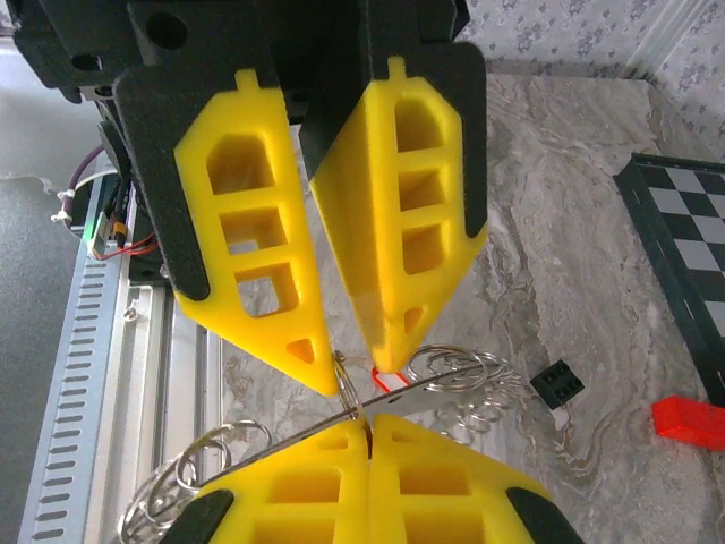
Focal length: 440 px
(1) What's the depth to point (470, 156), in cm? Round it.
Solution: 9 centimetres
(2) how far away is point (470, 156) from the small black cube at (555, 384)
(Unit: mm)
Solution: 359 millimetres
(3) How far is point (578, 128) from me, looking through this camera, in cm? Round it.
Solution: 65 centimetres
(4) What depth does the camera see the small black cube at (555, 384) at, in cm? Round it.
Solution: 39 centimetres
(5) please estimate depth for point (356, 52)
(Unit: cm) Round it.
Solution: 8 centimetres
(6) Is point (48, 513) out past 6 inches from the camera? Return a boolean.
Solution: True
